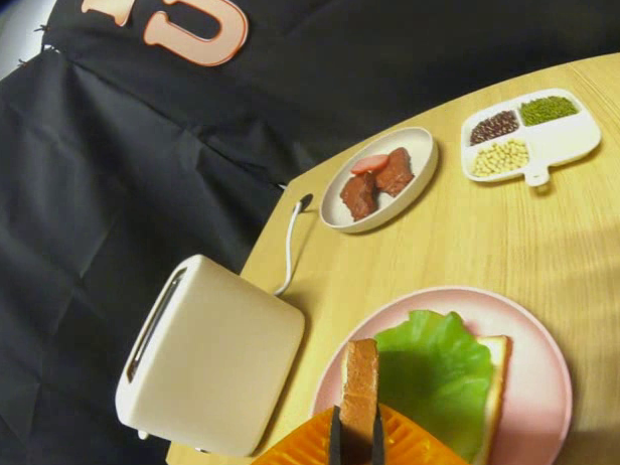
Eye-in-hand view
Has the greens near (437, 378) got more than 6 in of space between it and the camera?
yes
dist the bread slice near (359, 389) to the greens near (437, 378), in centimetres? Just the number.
8.7
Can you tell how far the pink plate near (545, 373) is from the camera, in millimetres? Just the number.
141
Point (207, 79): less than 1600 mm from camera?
yes
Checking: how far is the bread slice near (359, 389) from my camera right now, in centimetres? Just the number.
13.1
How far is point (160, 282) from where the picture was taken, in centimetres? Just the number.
97.8
